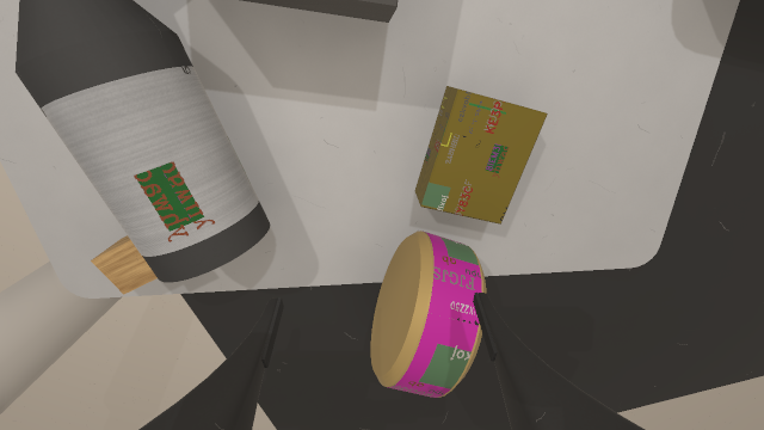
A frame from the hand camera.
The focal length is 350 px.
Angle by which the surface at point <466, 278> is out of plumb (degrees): 28°
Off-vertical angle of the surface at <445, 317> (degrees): 55°
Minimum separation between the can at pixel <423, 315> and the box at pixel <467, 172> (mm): 13mm
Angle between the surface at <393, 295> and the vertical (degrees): 0°
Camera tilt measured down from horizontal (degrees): 66°
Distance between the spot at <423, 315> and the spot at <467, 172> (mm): 77mm
